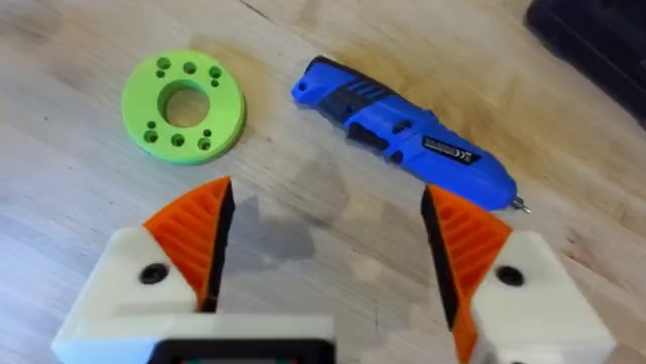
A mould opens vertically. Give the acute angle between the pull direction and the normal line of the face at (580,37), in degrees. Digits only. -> 88
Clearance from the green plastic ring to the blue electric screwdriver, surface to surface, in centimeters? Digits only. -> 3.8
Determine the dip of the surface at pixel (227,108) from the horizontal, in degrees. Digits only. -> 1
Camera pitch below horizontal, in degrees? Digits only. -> 78
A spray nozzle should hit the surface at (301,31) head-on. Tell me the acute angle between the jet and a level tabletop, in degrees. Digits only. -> 90
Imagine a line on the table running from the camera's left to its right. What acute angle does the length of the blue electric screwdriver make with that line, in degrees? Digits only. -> 29
